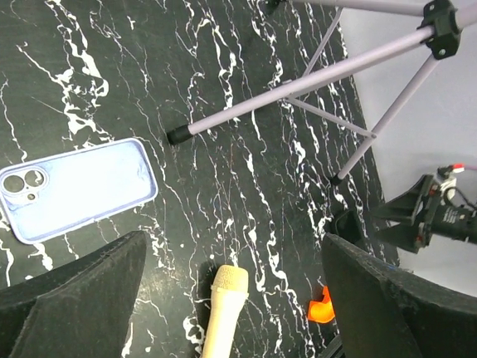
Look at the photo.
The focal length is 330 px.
Q: Is the target, the phone case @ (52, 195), left or right of where the fingers are?
A: Left.
Q: Along the approach direction, how far must the gripper still advance to reach the phone case in inches?
A: 5.1 inches.
